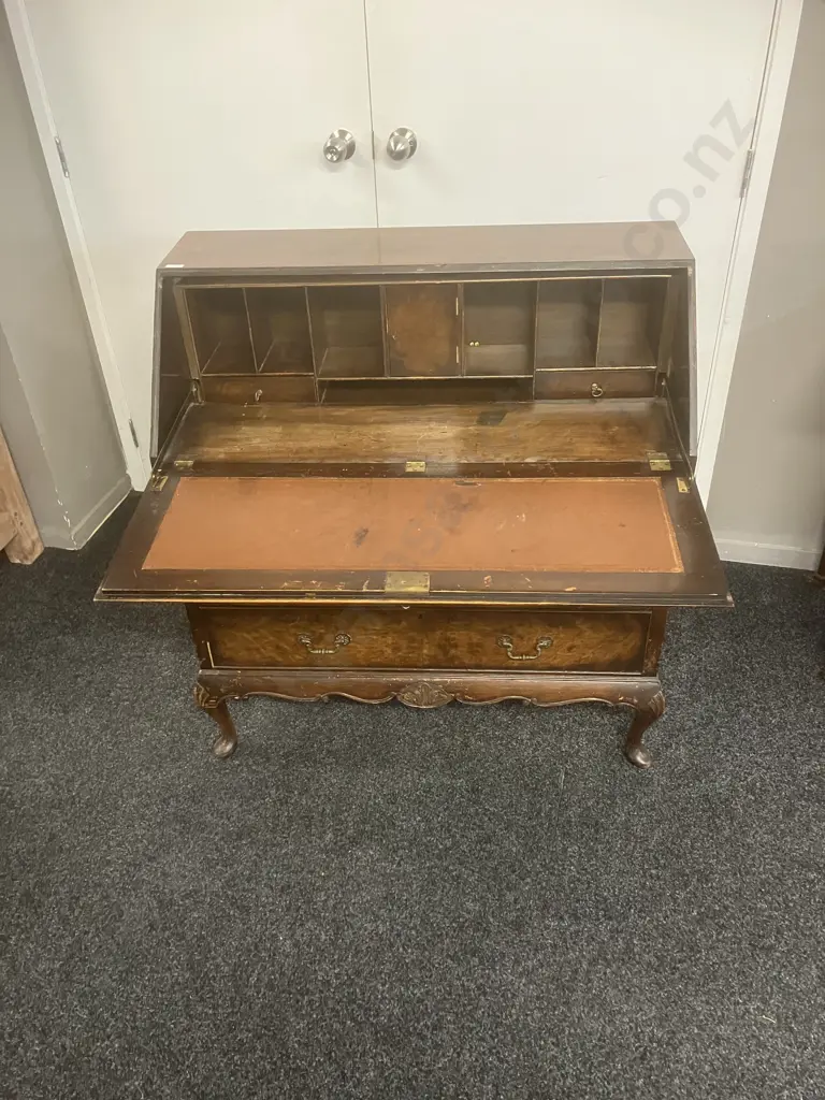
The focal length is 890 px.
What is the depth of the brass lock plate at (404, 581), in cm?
124.8
